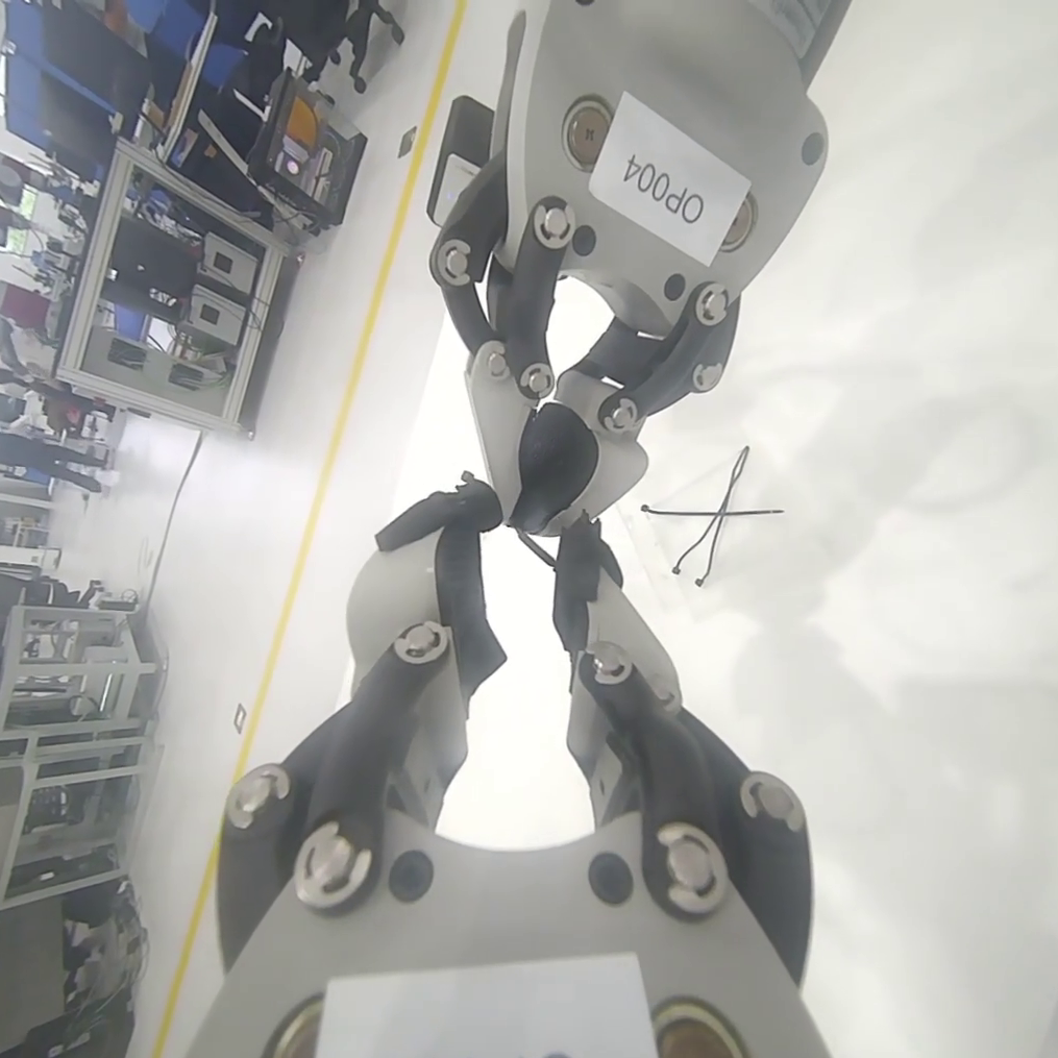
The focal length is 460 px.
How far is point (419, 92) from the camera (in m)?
2.190
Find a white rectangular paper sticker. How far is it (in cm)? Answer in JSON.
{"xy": [669, 190], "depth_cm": 10.4}
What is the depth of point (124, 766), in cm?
320.8
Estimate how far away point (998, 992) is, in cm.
20.2
